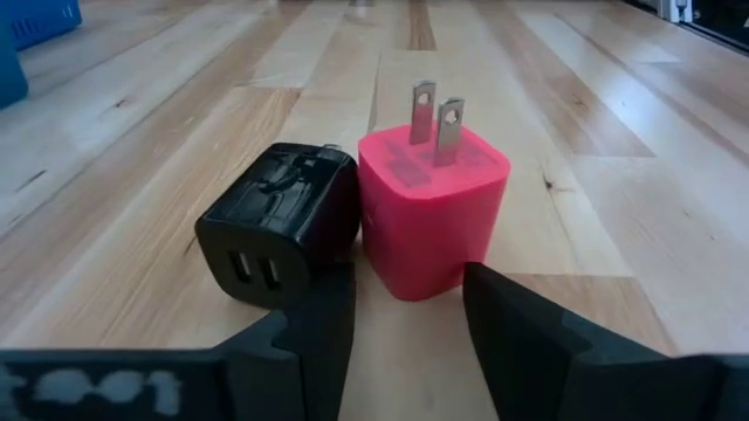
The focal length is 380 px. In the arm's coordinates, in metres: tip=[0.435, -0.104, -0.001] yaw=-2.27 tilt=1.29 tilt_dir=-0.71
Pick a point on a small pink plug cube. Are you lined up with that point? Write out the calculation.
Small pink plug cube: at (432, 216)
Spot straight below the gripper: (411, 280)
Offset right in the picture ~ 0.003 m
Offset up in the picture ~ -0.007 m (measured in the arm's xy plane; from this camera angle, the point appears above the landing spot)
Picture right, in the arm's axes = (cos(yaw), sin(yaw)) = (cos(-2.27), sin(-2.27)) = (-0.644, -0.765)
Picture up, in the arm's axes = (-sin(yaw), cos(yaw)) = (0.765, -0.644)
Move = offset right * picture right + offset up * picture up = 0.003 * (-0.644, -0.765) + (-0.007) * (0.765, -0.644) = (-0.007, 0.002) m
Target = tip + move = (0.435, -0.104) + (-0.007, 0.002) = (0.428, -0.102) m
Length of the move = sqrt((-0.007)**2 + 0.002**2) = 0.007 m
Lined up (within 0.02 m)? 0.007 < 0.02, so yes
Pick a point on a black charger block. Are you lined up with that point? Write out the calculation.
Black charger block: at (279, 225)
Spot straight below the gripper: (411, 280)
Offset right in the picture ~ -0.033 m
Offset up in the picture ~ -0.008 m (measured in the arm's xy plane; from this camera angle, the point appears above the landing spot)
Picture right, in the arm's axes = (cos(yaw), sin(yaw)) = (cos(-2.27), sin(-2.27)) = (-0.644, -0.765)
Picture up, in the arm's axes = (-sin(yaw), cos(yaw)) = (0.765, -0.644)
Move = offset right * picture right + offset up * picture up = -0.033 * (-0.644, -0.765) + (-0.008) * (0.765, -0.644) = (0.015, 0.030) m
Target = tip + move = (0.435, -0.104) + (0.015, 0.030) = (0.450, -0.074) m
Length of the move = sqrt(0.015**2 + 0.030**2) = 0.034 m
Lined up (within 0.02 m)? 0.034 >= 0.02, so no
